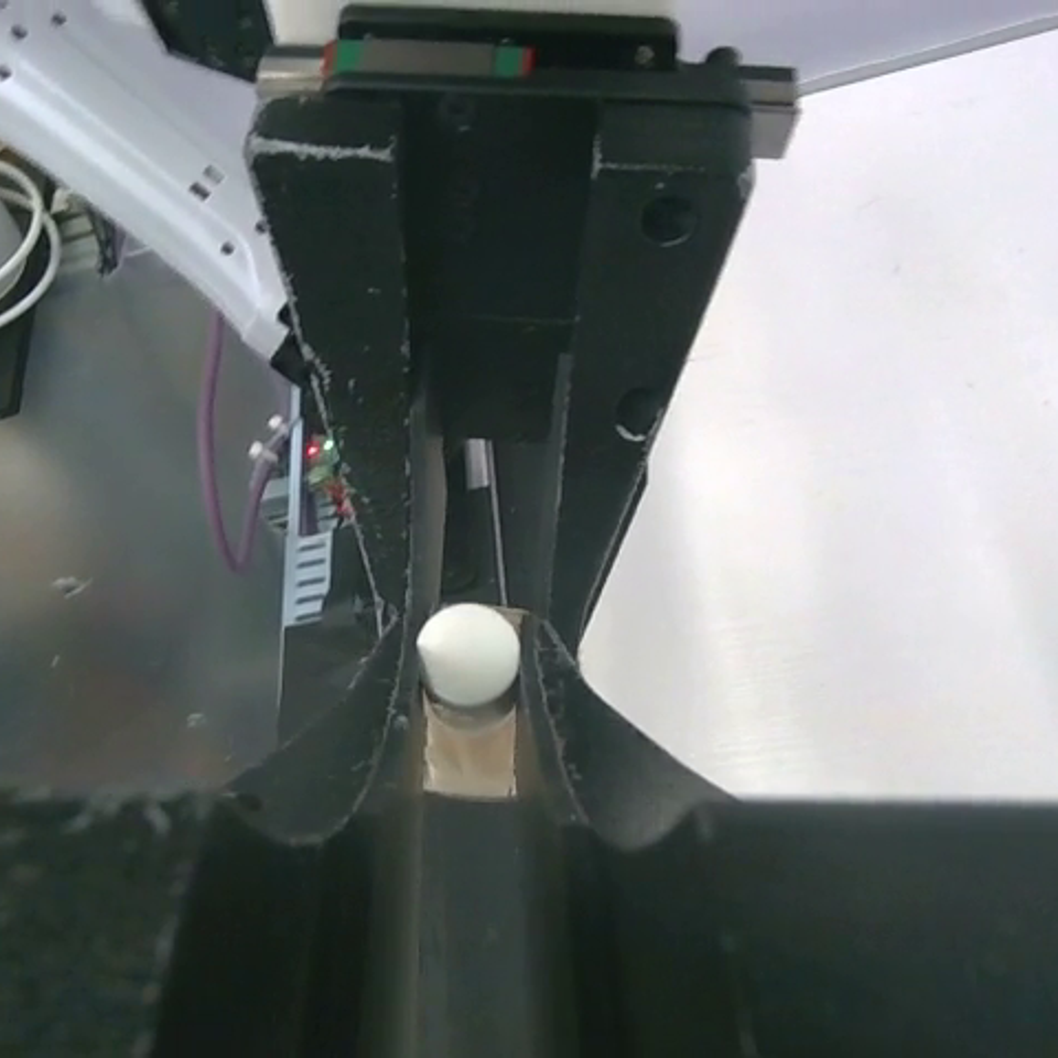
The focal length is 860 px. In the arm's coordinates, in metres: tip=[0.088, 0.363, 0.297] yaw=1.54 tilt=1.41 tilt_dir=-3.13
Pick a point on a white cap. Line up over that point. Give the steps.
White cap: pixel (466, 644)
Going straight down, the gripper lands at: (632, 881)
Error right in the image ≈ 0.004 m
Error up in the image ≈ -0.010 m, after correcting for the viewing angle (in raw pixels, the point is above the landing spot)
Image right, in the arm's axes = (cos(yaw), sin(yaw)) = (cos(1.54), sin(1.54)) = (0.031, 1.000)
Image up, in the arm's axes = (-sin(yaw), cos(yaw)) = (-1.000, 0.031)
Move = error right × image right + error up × image up = 0.004 × (0.031, 1.000) + (-0.010) × (-1.000, 0.031) = (0.010, 0.004) m
Target = tip + move = (0.088, 0.363) + (0.010, 0.004) = (0.098, 0.367) m
Length of the move = √(0.010² + 0.004²) = 0.011 m
Lined up before moving (within 0.02 m)? 0.011 < 0.02, so yes
